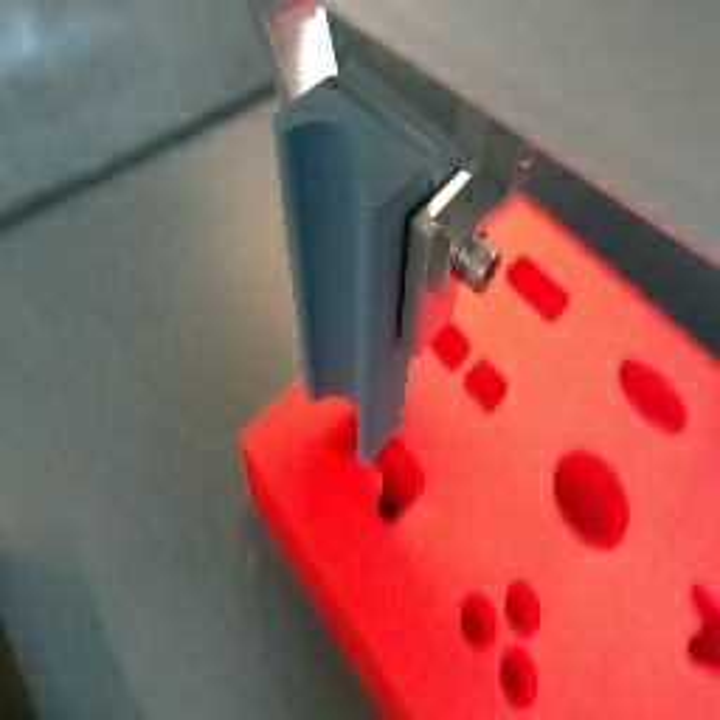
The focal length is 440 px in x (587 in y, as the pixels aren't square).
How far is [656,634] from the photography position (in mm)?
180

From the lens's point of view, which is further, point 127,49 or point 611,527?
point 127,49

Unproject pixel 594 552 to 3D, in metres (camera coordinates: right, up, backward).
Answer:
(0.108, -0.064, -0.193)

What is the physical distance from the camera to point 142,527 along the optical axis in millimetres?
229

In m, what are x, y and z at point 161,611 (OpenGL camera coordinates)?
(-0.092, -0.092, -0.212)

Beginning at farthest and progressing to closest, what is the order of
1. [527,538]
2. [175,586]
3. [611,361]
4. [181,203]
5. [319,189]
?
[181,203]
[611,361]
[175,586]
[527,538]
[319,189]

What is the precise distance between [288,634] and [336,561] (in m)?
0.06

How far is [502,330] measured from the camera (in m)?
0.25

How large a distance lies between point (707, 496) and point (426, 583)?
0.15 meters

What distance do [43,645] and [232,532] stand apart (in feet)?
0.29

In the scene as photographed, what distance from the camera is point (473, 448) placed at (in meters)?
0.21

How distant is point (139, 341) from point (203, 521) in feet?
0.34

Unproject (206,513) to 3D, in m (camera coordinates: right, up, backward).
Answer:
(-0.078, -0.062, -0.235)

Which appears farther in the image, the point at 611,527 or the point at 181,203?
the point at 181,203

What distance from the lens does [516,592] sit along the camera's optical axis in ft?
0.61

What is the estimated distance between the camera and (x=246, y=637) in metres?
0.21

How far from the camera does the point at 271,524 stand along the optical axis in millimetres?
226

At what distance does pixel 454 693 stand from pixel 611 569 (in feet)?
0.28

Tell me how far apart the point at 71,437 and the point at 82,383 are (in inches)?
1.08

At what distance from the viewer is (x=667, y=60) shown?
0.06 metres

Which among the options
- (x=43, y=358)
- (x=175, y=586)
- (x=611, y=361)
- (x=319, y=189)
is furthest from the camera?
(x=43, y=358)

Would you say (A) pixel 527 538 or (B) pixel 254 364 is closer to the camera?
(A) pixel 527 538

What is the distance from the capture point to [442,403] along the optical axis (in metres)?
0.22
